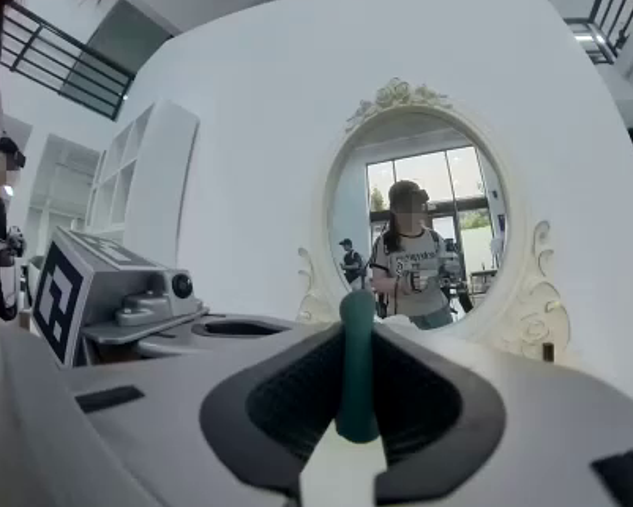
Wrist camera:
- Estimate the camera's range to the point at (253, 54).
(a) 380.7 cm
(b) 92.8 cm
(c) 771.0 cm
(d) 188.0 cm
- (b)
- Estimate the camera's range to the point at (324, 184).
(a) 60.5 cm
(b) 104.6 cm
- (a)
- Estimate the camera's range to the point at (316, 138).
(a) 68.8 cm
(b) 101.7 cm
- (a)
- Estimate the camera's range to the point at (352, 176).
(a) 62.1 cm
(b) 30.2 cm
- (a)
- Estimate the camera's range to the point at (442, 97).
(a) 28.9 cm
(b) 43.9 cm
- (b)
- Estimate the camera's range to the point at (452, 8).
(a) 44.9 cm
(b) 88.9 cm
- (a)
